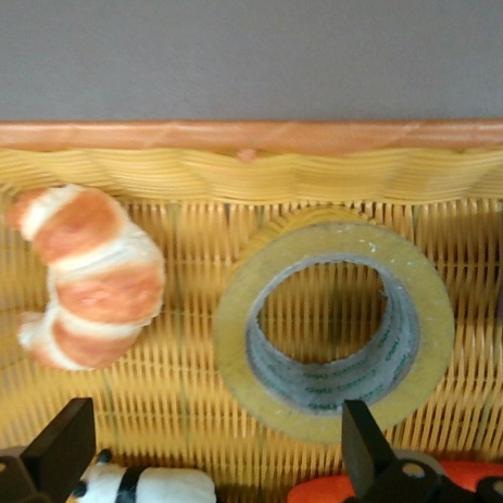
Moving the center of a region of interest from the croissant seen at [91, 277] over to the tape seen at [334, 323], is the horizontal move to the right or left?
Right.

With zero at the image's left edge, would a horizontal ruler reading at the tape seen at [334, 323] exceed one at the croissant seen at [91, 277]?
Yes.

